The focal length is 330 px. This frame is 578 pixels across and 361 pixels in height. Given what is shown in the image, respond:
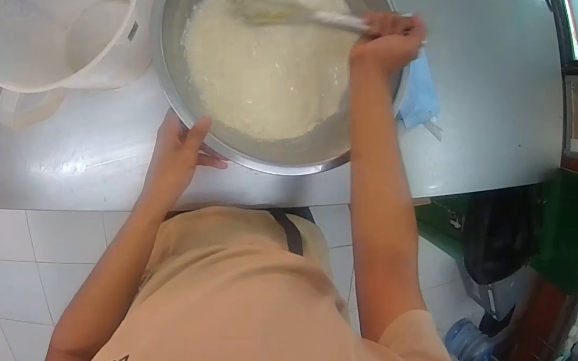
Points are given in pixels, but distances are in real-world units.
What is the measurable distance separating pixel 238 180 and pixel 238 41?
342mm

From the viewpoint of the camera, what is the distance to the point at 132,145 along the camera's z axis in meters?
0.498

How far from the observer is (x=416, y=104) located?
0.592m

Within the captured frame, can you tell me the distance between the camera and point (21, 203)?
46.3 centimetres

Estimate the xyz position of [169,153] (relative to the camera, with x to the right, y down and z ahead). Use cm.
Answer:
(-13.8, -3.2, 36.4)

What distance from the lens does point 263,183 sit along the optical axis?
0.748 m

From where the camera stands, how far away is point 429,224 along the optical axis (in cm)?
122.2

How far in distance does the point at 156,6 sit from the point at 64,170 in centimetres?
32.8

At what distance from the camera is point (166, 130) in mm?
377

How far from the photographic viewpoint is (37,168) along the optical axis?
1.496 feet

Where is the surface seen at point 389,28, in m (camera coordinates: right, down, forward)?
(0.144, -0.192, 0.391)

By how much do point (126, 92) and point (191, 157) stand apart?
216 millimetres

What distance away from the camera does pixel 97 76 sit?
45.3cm

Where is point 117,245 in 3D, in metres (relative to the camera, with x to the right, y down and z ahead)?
(-0.193, 0.078, 0.337)

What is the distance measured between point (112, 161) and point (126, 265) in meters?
0.241

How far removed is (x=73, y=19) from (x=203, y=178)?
461 millimetres

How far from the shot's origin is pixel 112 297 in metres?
0.314
